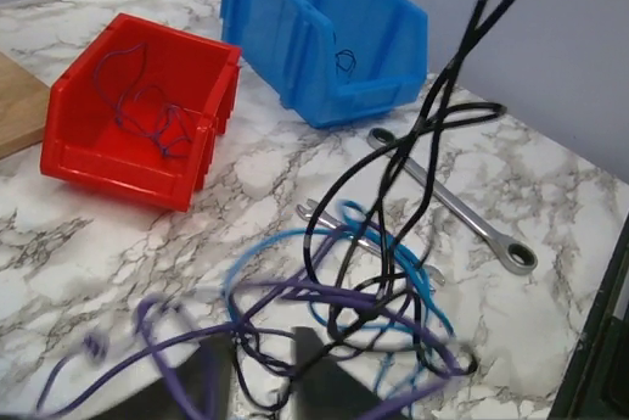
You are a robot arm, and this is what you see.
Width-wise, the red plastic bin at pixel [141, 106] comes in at 12.8 centimeters.
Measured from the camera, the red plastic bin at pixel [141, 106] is 48.2 centimeters away.
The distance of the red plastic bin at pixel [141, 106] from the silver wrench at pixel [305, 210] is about 20.3 centimeters.
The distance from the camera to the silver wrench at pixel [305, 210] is 44.5 centimeters.
